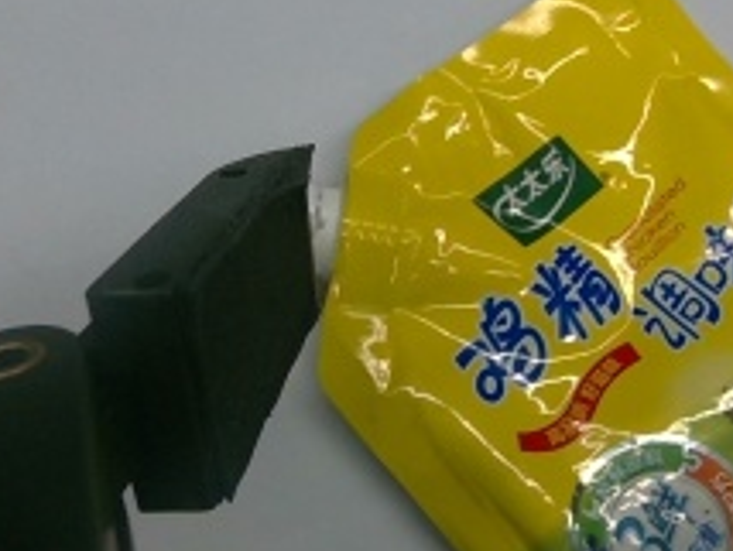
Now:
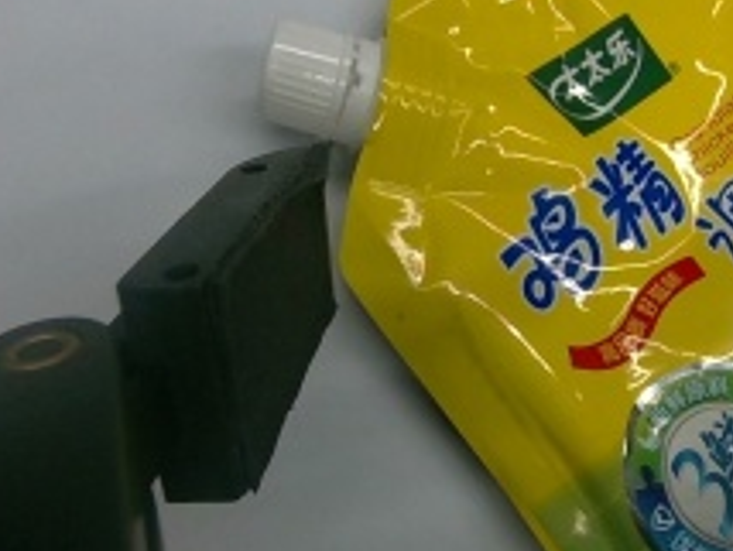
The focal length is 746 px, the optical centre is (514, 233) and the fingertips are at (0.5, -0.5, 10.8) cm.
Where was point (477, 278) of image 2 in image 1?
[435, 381]
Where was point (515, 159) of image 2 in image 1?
[463, 273]
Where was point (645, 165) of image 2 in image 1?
[583, 266]
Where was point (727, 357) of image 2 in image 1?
[660, 433]
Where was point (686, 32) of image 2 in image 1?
[614, 144]
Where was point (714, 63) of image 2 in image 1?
[642, 167]
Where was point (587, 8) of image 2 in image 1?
[523, 134]
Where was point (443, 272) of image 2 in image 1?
[405, 378]
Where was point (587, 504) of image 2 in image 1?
out of view
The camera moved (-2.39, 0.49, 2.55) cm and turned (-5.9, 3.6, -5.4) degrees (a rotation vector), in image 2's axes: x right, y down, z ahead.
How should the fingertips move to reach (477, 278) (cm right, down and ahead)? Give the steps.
In image 1: (435, 381)
Lens distortion: small
Corrected for the turn = (435, 381) rotated by (5.9, -3.6, 5.4) degrees = (379, 293)
Disparity in x = 379 - 477 = -98 px
Pixels from centre = 379 - 514 = -135 px
Depth = (focal length * move right - pixels from centre * move ahead) / disparity = (746 * (-2.39) - (-135) * 2.55) / (-98) = (-1782.94 - (-344.25)) / (-98) = -1438.69 / (-98) = 14.7 cm
Right of the camera = (x - centre x) * depth / focal length = (477 - 514) * 14.7 / 746 = -0.7 cm
Down from the camera = (y - centre y) * depth / focal length = (278 - 233) * 14.7 / 746 = 0.9 cm
From the fingertips = (right, down, depth) - fingertips = (-0.7, 0.9, 14.7) - (0.5, -0.5, 10.8) = (-1.2, 1.4, 3.9) cm
If I closed now, would that point be between the fingertips? no
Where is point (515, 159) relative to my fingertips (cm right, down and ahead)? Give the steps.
In image 1: (463, 273)
Lens distortion: small
Corrected for the turn = (463, 273) rotated by (5.9, -3.6, 5.4) degrees = (416, 189)
Disparity in x = 416 - 515 = -99 px
Pixels from centre = 416 - 514 = -98 px
Depth = (focal length * move right - pixels from centre * move ahead) / disparity = (746 * (-2.39) - (-98) * 2.55) / (-99) = (-1782.94 - (-249.9)) / (-99) = -1533.04 / (-99) = 15.5 cm
Right of the camera = (x - centre x) * depth / focal length = (515 - 514) * 15.5 / 746 = 0.0 cm
Down from the camera = (y - centre y) * depth / focal length = (159 - 233) * 15.5 / 746 = -1.5 cm
From the fingertips = (right, down, depth) - fingertips = (0.0, -1.5, 15.5) - (0.5, -0.5, 10.8) = (-0.5, -1.0, 4.7) cm
If I closed now, would that point be between the fingertips? no
